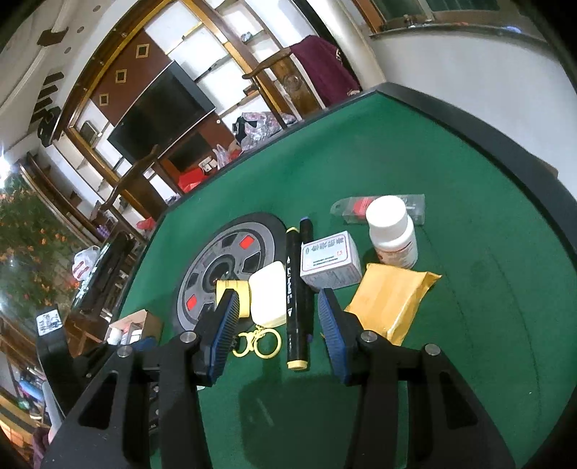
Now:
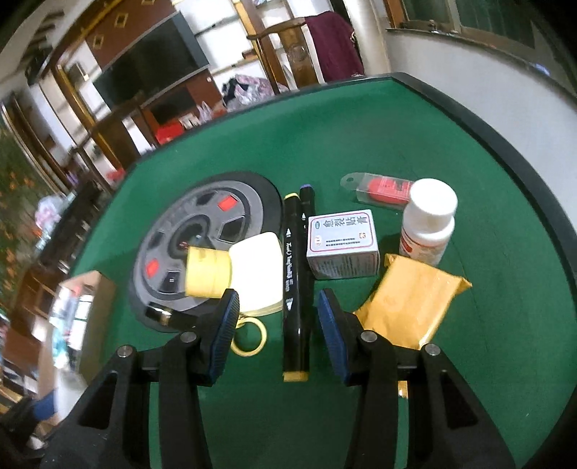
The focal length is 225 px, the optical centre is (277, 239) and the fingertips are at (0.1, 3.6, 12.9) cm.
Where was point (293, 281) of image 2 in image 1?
[292, 295]
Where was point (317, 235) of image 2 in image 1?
[307, 258]
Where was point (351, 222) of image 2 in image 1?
[331, 244]
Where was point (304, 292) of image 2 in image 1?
[302, 303]
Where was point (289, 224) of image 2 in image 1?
[289, 252]
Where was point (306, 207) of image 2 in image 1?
[304, 236]
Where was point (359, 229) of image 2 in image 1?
[337, 249]
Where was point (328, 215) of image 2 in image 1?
[315, 241]
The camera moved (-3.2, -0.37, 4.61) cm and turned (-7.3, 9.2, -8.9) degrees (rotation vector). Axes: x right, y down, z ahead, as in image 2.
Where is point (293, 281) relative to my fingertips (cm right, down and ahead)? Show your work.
In image 1: (292, 295)
Lens distortion: small
With the camera's turn undone = (292, 295) rotated by (7.3, -9.2, 8.9) degrees = (249, 264)
Disparity in x = 249 - 293 = -44 px
Pixels from centre = 249 - 277 = -28 px
Depth = (focal length × move right - pixels from centre × move ahead) / disparity = (225 × (-3.2) - (-28) × 4.61) / (-44) = (-720 - (-129.08)) / (-44) = -590.92 / (-44) = 13.4 cm
Right of the camera = (x - centre x) × depth / focal length = (293 - 277) × 13.4 / 225 = 1.0 cm
Down from the camera = (y - centre y) × depth / focal length = (281 - 239) × 13.4 / 225 = 2.5 cm
Offset = (right, down, depth) - fingertips = (1.0, 2.5, 13.4) - (0.1, 3.6, 12.9) = (0.9, -1.1, 0.5) cm
Would the fingertips close on that exact spot? maybe
